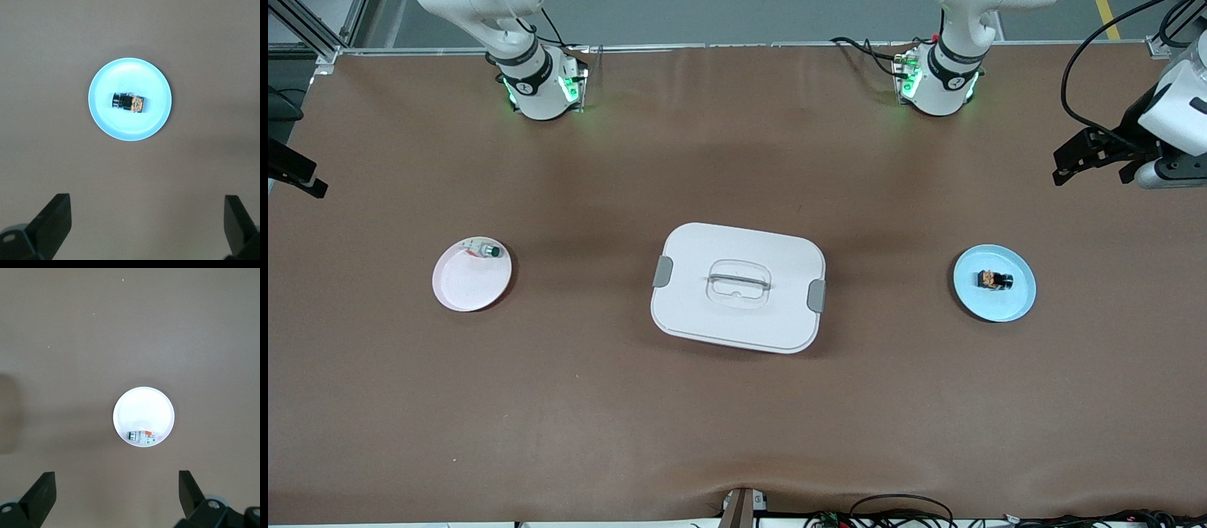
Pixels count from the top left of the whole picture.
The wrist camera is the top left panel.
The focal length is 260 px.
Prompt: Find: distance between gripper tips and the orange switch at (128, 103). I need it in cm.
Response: About 41.6 centimeters

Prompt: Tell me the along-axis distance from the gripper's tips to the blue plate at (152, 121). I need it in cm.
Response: About 43.6 centimeters

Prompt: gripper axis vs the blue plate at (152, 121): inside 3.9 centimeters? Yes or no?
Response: Yes

